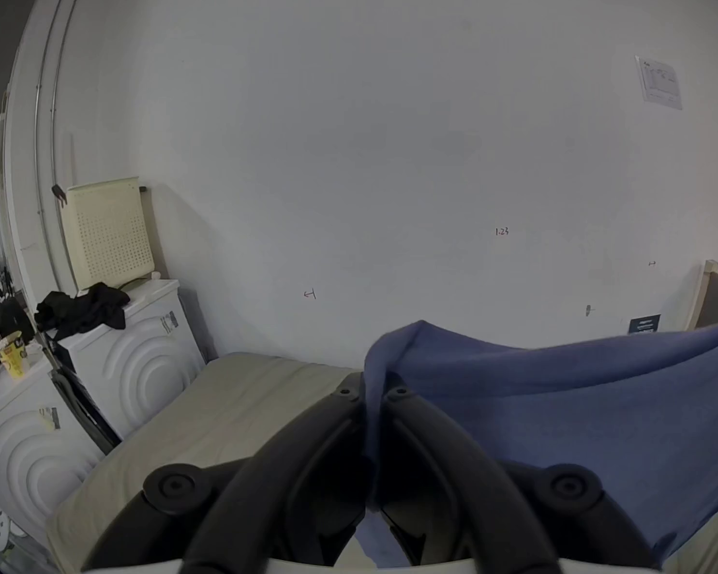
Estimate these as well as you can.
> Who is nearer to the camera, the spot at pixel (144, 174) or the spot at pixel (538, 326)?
spot at pixel (538, 326)
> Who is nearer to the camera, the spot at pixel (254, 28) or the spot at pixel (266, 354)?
spot at pixel (254, 28)
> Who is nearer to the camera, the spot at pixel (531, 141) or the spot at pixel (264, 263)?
spot at pixel (531, 141)
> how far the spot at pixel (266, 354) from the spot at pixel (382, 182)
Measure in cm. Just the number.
88.8
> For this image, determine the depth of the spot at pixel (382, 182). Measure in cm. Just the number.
75.5
